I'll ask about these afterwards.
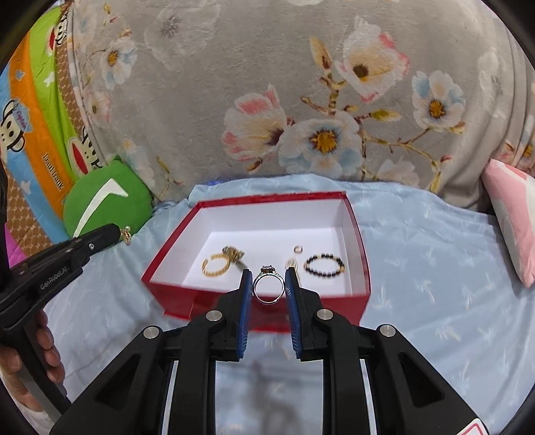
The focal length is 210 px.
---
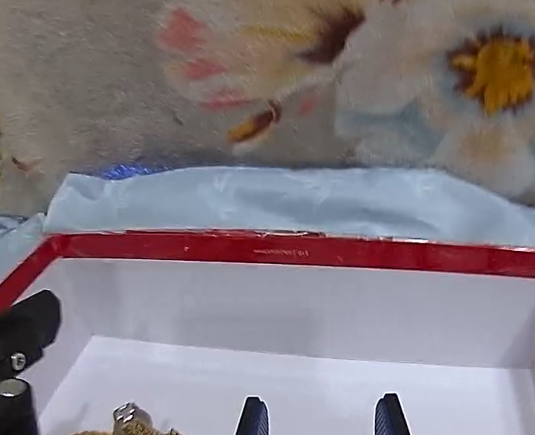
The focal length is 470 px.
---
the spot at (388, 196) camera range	35.2 centimeters
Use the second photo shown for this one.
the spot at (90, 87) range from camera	40.3 centimeters
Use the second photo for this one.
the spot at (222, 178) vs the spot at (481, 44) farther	The spot at (222, 178)
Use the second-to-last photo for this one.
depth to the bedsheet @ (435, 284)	26.7 centimeters
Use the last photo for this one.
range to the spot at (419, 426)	23.6 centimeters
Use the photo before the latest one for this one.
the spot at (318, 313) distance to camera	7.7 centimeters
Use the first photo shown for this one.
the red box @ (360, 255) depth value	27.0 centimeters
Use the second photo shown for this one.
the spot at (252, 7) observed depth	32.6 centimeters
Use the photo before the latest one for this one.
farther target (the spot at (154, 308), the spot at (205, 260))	The spot at (205, 260)
